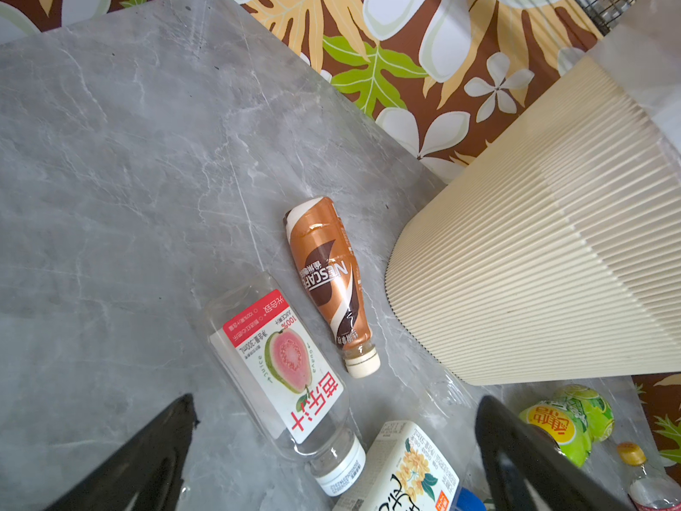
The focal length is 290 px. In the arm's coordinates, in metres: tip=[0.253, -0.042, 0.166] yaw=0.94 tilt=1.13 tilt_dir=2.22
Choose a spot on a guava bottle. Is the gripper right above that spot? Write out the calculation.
Guava bottle: pixel (290, 387)
Where the gripper would land: (218, 434)
Gap right in the picture ~ 0.033 m
Gap up in the picture ~ 0.026 m
Picture right, in the arm's axes = (cos(yaw), sin(yaw)) = (cos(0.94), sin(0.94)) = (0.590, 0.808)
Picture up, in the arm's axes = (-sin(yaw), cos(yaw)) = (-0.808, 0.590)
Move = gap right * picture right + gap up * picture up = 0.033 * (0.590, 0.808) + 0.026 * (-0.808, 0.590) = (-0.002, 0.042) m
Target = tip + move = (0.253, -0.042) + (-0.002, 0.042) = (0.251, 0.000) m
Length of the move = sqrt((-0.002)**2 + 0.042**2) = 0.042 m
Lined up (within 0.02 m)? 0.042 >= 0.02, so no
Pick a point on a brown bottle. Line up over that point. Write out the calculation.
Brown bottle: pixel (316, 235)
Where the gripper would land: (218, 434)
Gap right in the picture ~ 0.043 m
Gap up in the picture ~ 0.148 m
Picture right, in the arm's axes = (cos(yaw), sin(yaw)) = (cos(0.94), sin(0.94)) = (0.590, 0.808)
Picture up, in the arm's axes = (-sin(yaw), cos(yaw)) = (-0.808, 0.590)
Move = gap right * picture right + gap up * picture up = 0.043 * (0.590, 0.808) + 0.148 * (-0.808, 0.590) = (-0.094, 0.122) m
Target = tip + move = (0.253, -0.042) + (-0.094, 0.122) = (0.159, 0.080) m
Length of the move = sqrt((-0.094)**2 + 0.122**2) = 0.154 m
Lined up before moving (within 0.02 m)? 0.154 >= 0.02, so no
